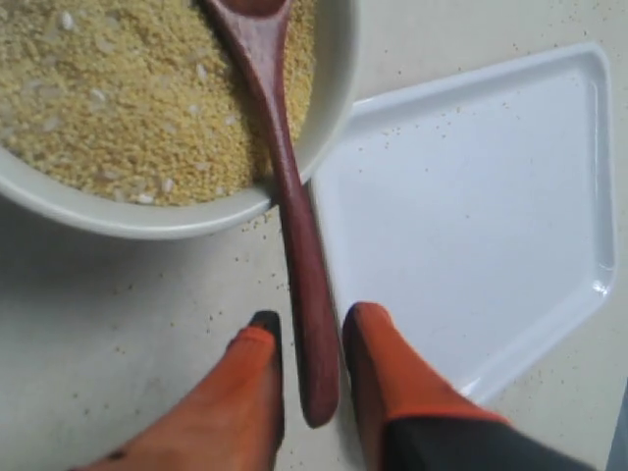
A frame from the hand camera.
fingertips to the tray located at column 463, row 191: 18.7 cm
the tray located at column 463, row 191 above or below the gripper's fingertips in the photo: above
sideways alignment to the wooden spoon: left by 1.9 cm
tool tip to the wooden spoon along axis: 5.0 cm
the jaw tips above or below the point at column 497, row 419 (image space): above
